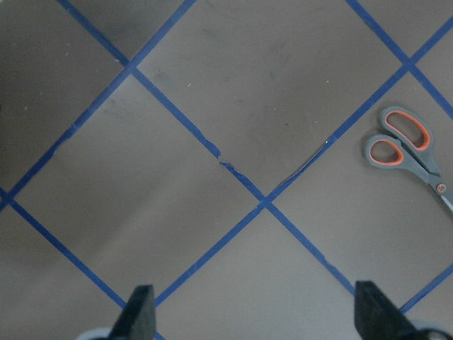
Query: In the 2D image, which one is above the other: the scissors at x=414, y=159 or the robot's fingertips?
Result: The scissors at x=414, y=159
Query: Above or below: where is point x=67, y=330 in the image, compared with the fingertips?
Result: Below
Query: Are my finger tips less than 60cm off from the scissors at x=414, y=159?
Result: Yes
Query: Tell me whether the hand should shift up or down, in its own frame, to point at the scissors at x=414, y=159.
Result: Up
